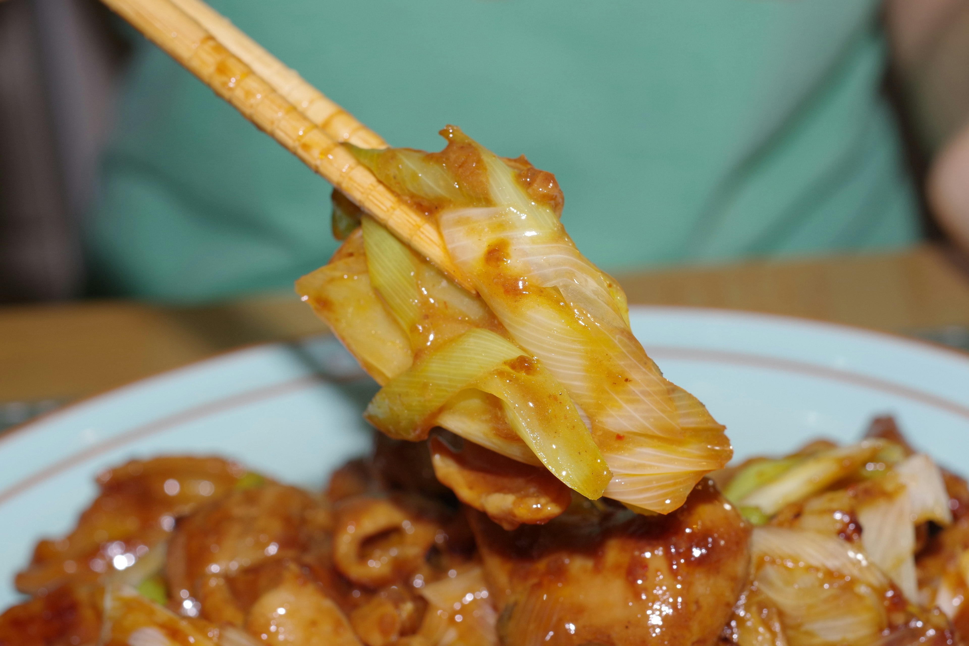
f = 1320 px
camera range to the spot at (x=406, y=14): 33.8 cm
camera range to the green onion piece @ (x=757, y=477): 22.6 cm
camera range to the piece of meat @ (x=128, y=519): 25.2 cm
